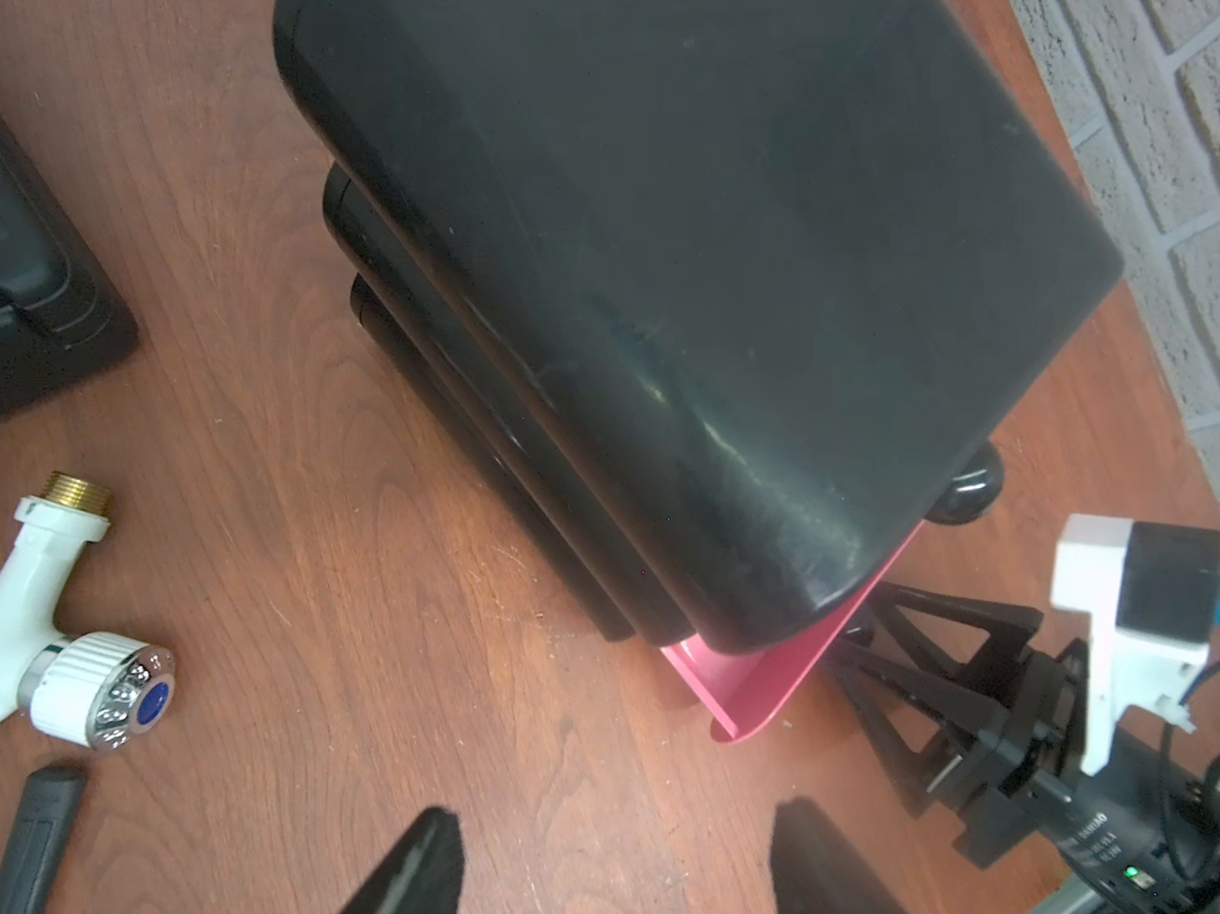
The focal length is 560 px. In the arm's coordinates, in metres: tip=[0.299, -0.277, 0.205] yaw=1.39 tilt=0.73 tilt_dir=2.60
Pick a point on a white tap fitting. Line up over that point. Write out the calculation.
White tap fitting: pixel (95, 683)
Going straight down, the gripper lands at: (503, 688)
Error right in the picture ≈ -0.151 m
Error up in the picture ≈ 0.010 m
Picture right, in the arm's axes = (cos(yaw), sin(yaw)) = (cos(1.39), sin(1.39)) = (0.180, 0.984)
Picture up, in the arm's axes = (-sin(yaw), cos(yaw)) = (-0.984, 0.180)
Move = error right × picture right + error up × picture up = -0.151 × (0.180, 0.984) + 0.010 × (-0.984, 0.180) = (-0.037, -0.147) m
New position = tip + move = (0.299, -0.277) + (-0.037, -0.147) = (0.262, -0.424) m
Length of the move = √((-0.037)² + (-0.147)²) = 0.152 m
Lined up before moving (within 0.02 m)? 0.152 ≥ 0.02, so no
